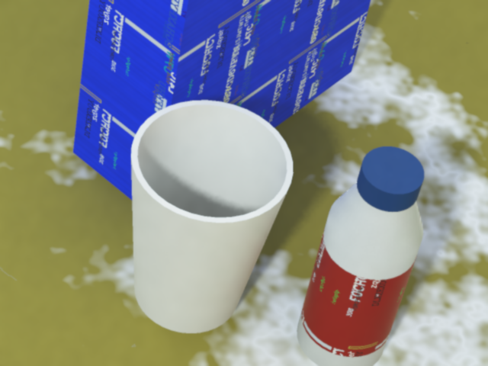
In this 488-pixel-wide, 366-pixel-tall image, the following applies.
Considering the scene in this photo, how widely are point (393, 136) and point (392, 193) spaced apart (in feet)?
0.703

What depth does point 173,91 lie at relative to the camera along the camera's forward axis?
0.892 metres

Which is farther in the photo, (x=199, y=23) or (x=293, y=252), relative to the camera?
(x=293, y=252)

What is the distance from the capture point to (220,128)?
893 mm

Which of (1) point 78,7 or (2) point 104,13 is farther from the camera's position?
(1) point 78,7

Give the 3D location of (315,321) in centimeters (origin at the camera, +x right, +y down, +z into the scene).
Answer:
(3.6, 7.0, 89.9)

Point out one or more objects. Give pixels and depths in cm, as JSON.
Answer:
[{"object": "cup", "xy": [204, 181], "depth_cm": 91.7}]

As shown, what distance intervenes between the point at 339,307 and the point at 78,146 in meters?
0.191

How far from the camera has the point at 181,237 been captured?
0.848 m

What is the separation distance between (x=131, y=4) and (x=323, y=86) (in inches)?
7.73

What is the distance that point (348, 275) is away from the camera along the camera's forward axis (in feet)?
2.820

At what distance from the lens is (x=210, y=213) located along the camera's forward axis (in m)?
0.931

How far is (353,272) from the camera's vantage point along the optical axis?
0.857 meters

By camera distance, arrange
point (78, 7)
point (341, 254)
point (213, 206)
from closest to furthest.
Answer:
1. point (341, 254)
2. point (213, 206)
3. point (78, 7)

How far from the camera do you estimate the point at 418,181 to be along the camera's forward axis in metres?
0.830

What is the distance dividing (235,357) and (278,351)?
2.3cm

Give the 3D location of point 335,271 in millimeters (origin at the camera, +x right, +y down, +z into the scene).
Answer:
(45, 43, 865)

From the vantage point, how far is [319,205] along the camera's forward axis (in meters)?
0.990
